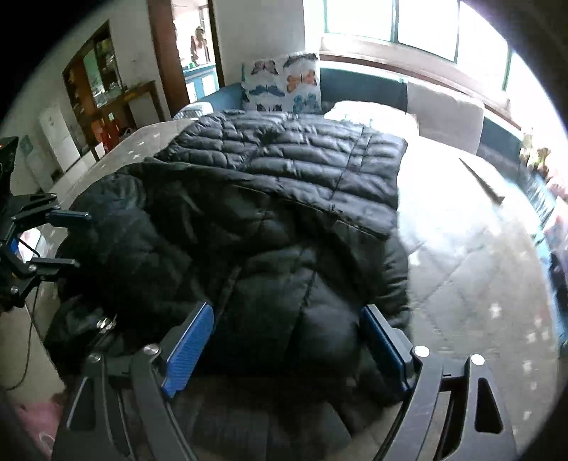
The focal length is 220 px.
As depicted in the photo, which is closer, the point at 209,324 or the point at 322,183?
the point at 209,324

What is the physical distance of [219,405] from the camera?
12.2 cm

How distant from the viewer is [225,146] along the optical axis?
312 mm

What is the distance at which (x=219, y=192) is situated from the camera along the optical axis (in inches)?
6.87

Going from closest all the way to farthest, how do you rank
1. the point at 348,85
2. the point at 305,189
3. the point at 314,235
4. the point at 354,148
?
the point at 314,235 → the point at 305,189 → the point at 354,148 → the point at 348,85

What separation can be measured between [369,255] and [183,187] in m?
0.171

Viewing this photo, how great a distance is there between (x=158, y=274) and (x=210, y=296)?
1.96 inches

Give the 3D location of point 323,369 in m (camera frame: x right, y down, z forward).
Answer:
(0.020, 0.065, 0.100)

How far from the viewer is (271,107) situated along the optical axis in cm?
134.8

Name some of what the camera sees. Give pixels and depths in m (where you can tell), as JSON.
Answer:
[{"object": "large black quilted puffer jacket", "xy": [284, 199], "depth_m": 0.160}, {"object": "grey star-patterned cover", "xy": [479, 284]}, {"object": "butterfly-print cushion", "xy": [284, 83], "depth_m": 1.225}, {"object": "flat dark strip", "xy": [479, 179]}, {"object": "person", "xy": [199, 43]}]

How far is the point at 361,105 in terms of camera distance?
1.056m

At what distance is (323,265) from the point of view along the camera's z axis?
135 millimetres

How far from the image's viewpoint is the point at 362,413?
0.367 feet

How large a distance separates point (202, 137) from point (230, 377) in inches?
14.41

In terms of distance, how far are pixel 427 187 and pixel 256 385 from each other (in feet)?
1.090

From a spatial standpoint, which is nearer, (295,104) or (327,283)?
(327,283)

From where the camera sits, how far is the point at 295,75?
1.170m

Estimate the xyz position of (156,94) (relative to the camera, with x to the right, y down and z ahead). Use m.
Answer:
(-1.522, -1.785, 1.794)
